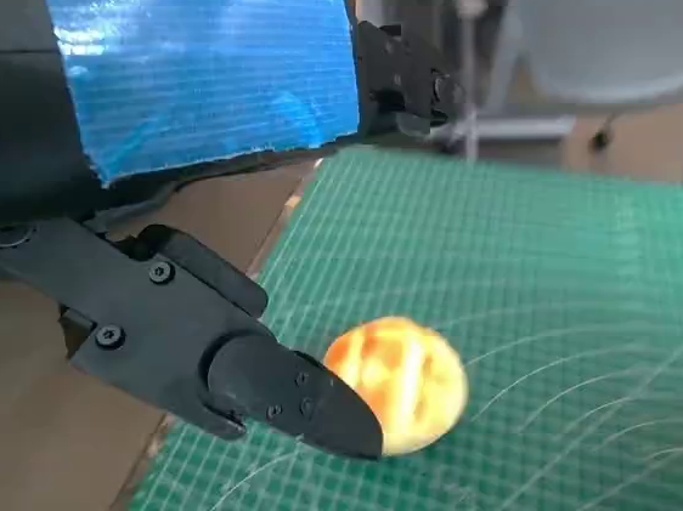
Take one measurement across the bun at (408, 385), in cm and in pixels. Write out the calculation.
Real span ≈ 6.7 cm
Endpoints: (366, 323), (442, 435)
Apparent span = √((442 - 366)² + (435 - 323)²) = 135 px
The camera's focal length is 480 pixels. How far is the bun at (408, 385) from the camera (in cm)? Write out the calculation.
Distance from the camera = focal length × real span / apparent span = 480 × 6.7 / 135 = 23.8 cm
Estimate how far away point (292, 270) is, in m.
0.349
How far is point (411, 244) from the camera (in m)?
0.356
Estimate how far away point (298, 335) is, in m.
0.311
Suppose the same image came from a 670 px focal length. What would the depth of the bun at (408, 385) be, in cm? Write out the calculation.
Distance from the camera = focal length × real span / apparent span = 670 × 6.7 / 135 = 33.3 cm
